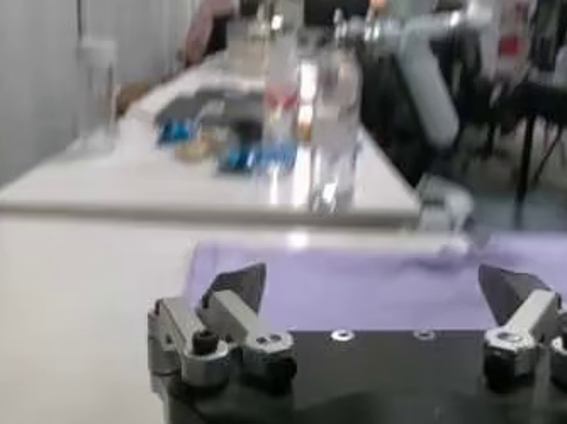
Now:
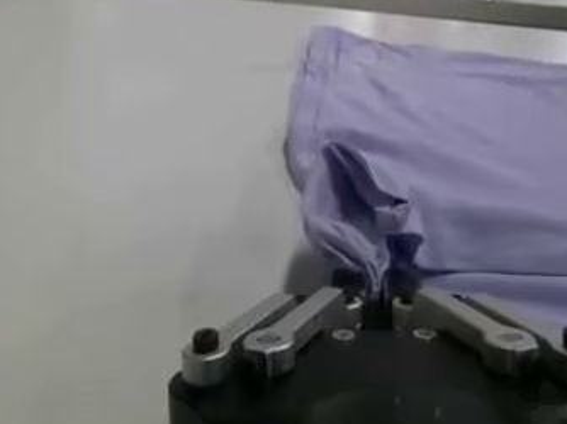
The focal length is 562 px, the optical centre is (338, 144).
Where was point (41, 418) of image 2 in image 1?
out of view
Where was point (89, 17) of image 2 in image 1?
[15, 247]
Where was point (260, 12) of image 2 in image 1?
[152, 233]
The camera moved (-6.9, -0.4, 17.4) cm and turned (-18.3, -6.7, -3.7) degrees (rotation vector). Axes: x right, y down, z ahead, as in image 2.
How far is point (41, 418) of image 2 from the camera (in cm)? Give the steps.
Match in image 1: out of view, so can't triangulate
Depth by eye ≈ 17.1 cm
